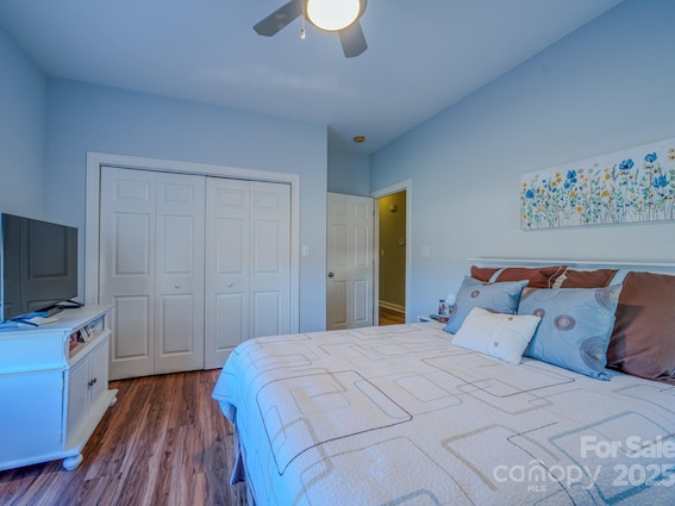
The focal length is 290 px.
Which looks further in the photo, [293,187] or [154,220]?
[293,187]

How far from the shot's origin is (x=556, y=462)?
0.72 meters

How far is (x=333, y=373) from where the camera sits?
1.19m

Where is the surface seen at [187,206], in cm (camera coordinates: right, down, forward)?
(-145, -45, 268)

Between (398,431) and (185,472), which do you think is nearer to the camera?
(398,431)

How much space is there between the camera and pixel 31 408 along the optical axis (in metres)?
1.39

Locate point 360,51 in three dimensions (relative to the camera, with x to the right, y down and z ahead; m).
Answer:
(0.12, -1.15, 1.64)

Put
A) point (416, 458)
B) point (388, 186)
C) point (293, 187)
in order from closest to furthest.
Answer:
point (416, 458)
point (293, 187)
point (388, 186)

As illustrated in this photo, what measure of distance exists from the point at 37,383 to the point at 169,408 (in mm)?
851

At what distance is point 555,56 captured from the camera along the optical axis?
204cm

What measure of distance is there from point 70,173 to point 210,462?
248 centimetres

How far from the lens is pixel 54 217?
7.28ft

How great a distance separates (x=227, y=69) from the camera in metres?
2.21

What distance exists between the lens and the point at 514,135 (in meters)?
2.30

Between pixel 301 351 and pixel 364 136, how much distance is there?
2.92m

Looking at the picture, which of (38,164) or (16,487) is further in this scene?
(38,164)

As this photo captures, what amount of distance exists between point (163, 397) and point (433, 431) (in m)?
2.24

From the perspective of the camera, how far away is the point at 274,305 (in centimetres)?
304

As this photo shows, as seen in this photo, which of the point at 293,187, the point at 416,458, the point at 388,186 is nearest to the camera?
the point at 416,458

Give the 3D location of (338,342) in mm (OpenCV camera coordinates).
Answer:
(0, 502, 1614)

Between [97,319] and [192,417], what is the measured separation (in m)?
0.98

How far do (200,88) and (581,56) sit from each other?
280 centimetres

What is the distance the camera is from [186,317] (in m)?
2.68
